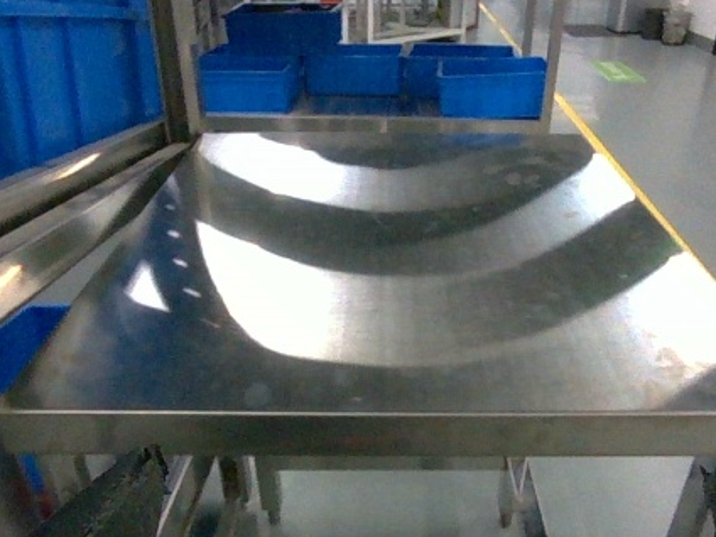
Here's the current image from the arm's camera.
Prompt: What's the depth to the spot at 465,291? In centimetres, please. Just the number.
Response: 57.3

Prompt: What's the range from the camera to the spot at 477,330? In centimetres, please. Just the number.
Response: 51.8

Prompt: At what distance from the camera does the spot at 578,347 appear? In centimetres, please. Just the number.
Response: 49.1

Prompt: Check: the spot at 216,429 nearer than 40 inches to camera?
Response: yes

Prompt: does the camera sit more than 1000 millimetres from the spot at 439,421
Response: no

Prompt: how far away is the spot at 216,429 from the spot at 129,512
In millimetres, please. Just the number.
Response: 365

